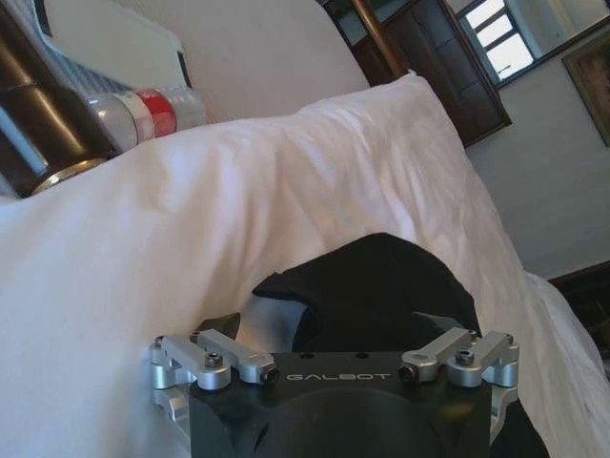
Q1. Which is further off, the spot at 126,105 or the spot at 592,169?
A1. the spot at 592,169

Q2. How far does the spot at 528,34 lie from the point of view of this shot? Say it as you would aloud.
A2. two hundred ninety centimetres

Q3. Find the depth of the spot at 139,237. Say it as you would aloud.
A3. seventeen centimetres

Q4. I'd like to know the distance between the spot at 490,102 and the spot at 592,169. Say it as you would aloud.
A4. one hundred fifteen centimetres

